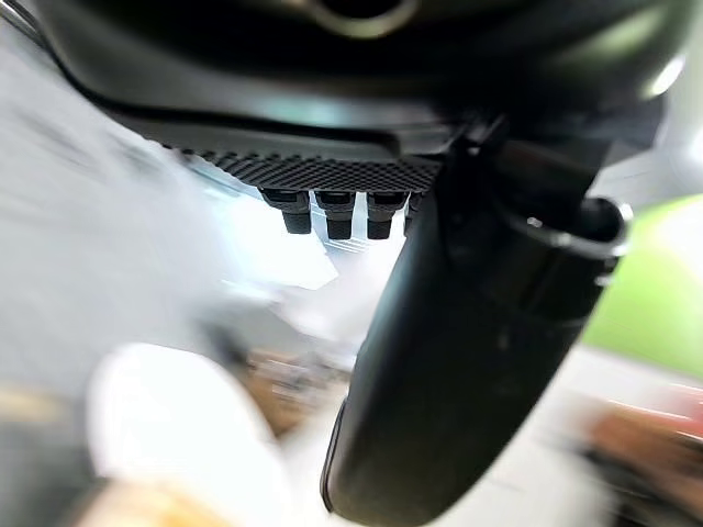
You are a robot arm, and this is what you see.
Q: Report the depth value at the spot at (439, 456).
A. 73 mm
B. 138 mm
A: A. 73 mm
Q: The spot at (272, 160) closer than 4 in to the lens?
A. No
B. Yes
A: B. Yes
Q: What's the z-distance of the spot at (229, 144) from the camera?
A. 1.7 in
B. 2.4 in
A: B. 2.4 in
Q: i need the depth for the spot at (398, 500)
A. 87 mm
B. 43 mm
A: A. 87 mm
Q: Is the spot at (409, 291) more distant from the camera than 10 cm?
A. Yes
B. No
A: B. No
